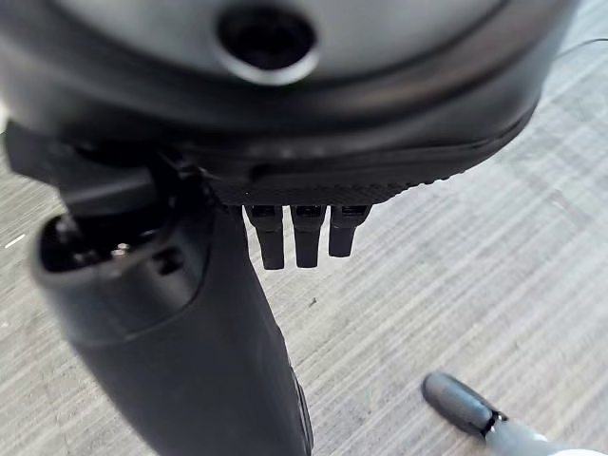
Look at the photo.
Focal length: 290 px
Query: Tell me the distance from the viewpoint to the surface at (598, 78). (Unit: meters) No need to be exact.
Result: 0.81
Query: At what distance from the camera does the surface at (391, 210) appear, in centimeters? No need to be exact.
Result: 76
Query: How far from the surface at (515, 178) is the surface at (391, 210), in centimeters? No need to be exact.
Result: 32
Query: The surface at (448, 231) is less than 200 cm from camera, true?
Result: Yes.
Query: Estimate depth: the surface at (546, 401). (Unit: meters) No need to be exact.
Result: 0.57
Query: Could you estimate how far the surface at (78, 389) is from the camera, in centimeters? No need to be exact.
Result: 71
